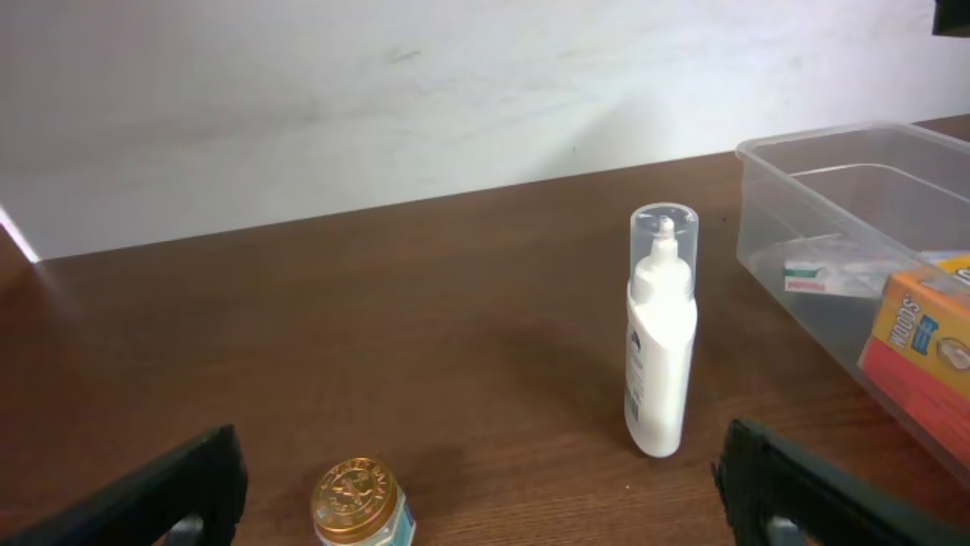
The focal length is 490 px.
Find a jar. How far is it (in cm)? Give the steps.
Position in the image: (358, 507)
Endpoints: (311, 502), (405, 502)
Apparent span = 405 - 311 = 94 px
True span: about 4.3 cm
Distance from the camera = focal length * true span / apparent span = 490 * 4.3 / 94 = 22.4 cm
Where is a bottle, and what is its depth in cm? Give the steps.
Position in the image: (661, 308)
Endpoints: (628, 329), (695, 331)
Apparent span = sqrt((695 - 628)^2 + (331 - 329)^2) = 67 px
True span: about 3.0 cm
Distance from the camera = focal length * true span / apparent span = 490 * 3.0 / 67 = 21.9 cm
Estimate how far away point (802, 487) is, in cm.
7.2
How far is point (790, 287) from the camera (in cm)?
35.9
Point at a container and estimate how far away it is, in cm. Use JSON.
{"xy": [857, 188], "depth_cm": 40.3}
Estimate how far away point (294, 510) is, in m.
0.28
